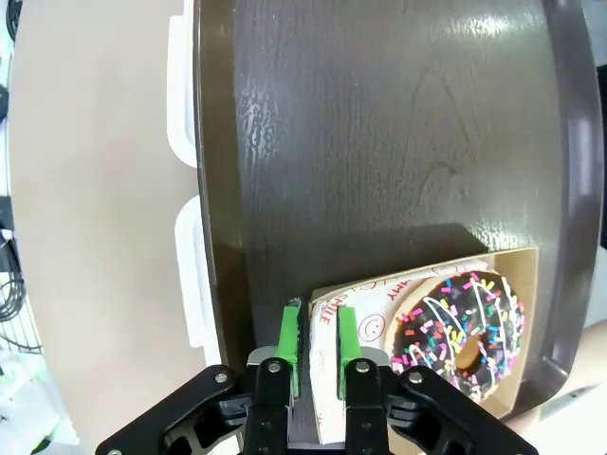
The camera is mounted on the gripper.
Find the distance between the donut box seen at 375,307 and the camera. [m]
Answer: 0.157
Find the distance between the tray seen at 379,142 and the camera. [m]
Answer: 0.172
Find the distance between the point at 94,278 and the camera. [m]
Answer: 0.377
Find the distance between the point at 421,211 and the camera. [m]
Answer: 0.183
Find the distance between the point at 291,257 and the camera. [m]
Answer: 0.171
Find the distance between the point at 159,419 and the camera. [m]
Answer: 0.078
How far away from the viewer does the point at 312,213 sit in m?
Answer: 0.170
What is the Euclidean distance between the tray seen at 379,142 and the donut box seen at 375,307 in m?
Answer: 0.084
